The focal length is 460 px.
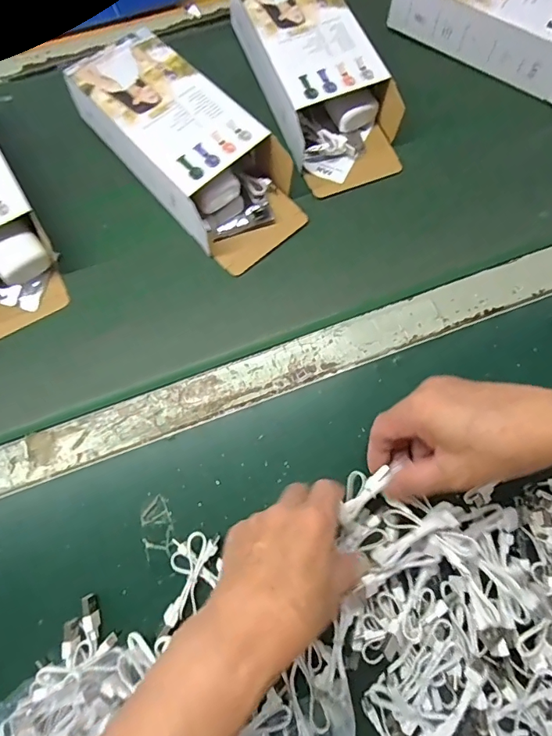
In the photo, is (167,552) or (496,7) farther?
(496,7)

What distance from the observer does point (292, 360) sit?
0.397 m

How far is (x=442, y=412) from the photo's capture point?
279mm

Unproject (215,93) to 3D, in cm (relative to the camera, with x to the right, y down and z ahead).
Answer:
(-5.7, -25.8, 42.9)

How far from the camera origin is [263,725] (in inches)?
12.03

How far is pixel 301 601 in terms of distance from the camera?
0.792ft

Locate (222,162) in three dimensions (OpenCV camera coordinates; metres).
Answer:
(-0.048, -0.183, 0.409)

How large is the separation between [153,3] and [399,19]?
280 mm

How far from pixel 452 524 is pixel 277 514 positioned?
116 millimetres

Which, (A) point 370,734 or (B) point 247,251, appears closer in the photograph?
(A) point 370,734

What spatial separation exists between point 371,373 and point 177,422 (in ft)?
0.554

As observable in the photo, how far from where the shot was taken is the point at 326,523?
0.276 m

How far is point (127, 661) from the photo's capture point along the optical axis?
0.998 feet

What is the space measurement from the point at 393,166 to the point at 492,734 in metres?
0.464

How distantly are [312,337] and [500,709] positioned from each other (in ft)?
0.962

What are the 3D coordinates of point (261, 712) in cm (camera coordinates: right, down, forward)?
(-1.0, 22.8, 30.3)

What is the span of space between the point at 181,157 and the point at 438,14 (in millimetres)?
317

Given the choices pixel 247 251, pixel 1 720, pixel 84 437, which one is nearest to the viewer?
pixel 1 720

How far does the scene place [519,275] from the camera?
410 millimetres

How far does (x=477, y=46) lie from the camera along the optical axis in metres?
0.478

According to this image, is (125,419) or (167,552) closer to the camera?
(167,552)

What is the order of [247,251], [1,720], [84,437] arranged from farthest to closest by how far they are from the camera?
[247,251] > [84,437] > [1,720]

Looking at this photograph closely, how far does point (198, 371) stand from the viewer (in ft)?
1.311
